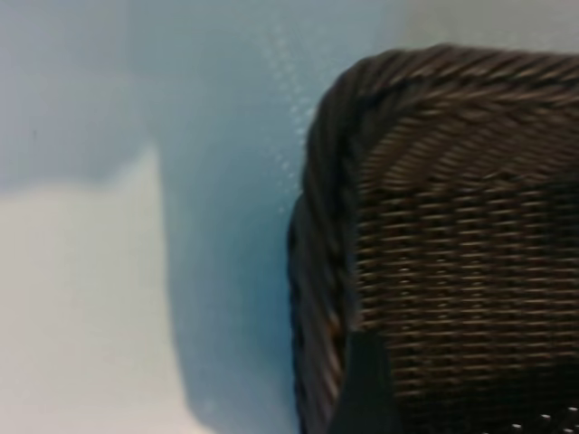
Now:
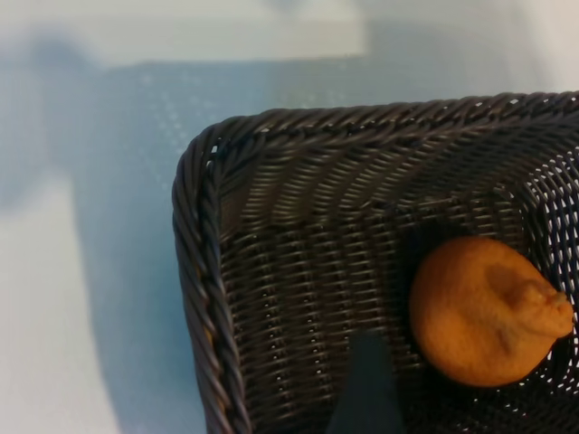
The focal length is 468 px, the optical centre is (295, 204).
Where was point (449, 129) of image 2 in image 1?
out of view
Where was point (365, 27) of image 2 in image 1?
out of view
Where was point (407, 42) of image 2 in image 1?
out of view
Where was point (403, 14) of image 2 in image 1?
out of view
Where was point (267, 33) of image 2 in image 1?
out of view
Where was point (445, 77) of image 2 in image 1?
out of view
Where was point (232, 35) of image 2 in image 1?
out of view
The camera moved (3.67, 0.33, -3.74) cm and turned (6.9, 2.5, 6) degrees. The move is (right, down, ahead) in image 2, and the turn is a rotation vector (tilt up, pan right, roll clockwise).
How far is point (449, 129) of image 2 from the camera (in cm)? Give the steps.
In image 1: out of view, so can't triangulate
Depth by eye ≈ 18.8 cm
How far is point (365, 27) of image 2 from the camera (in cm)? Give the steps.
In image 1: out of view, so can't triangulate
Depth by eye ≈ 26.0 cm
